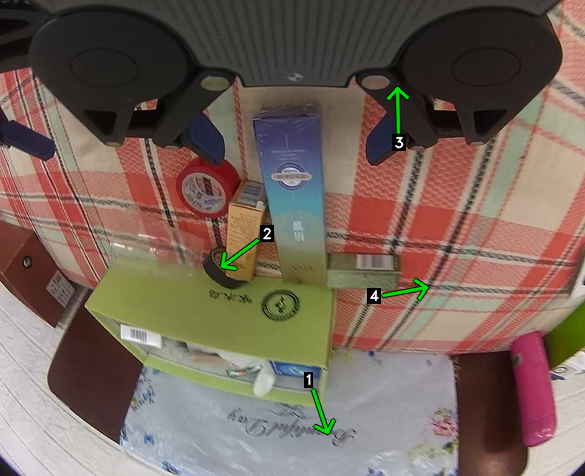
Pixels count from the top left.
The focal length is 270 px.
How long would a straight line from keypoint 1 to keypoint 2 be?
0.263 m
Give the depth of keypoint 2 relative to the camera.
0.235 m
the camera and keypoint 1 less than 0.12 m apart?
no
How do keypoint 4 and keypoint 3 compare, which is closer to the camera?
keypoint 3
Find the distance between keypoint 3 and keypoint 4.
0.229 m
